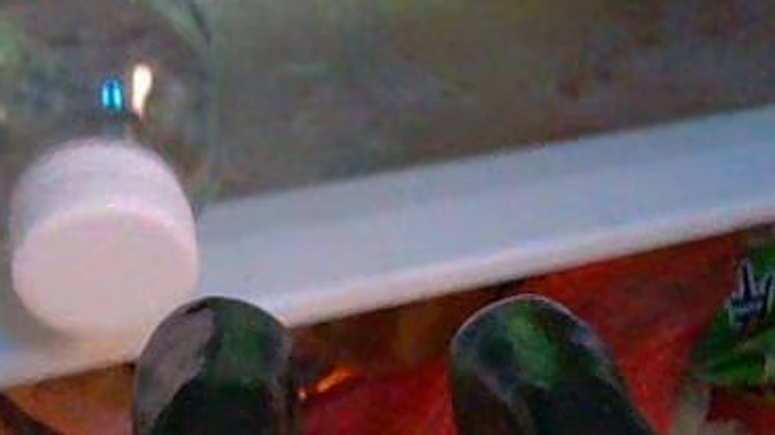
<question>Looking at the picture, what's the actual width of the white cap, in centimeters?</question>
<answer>3.4 centimetres</answer>
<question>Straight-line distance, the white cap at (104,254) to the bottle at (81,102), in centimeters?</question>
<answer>3.6 centimetres</answer>
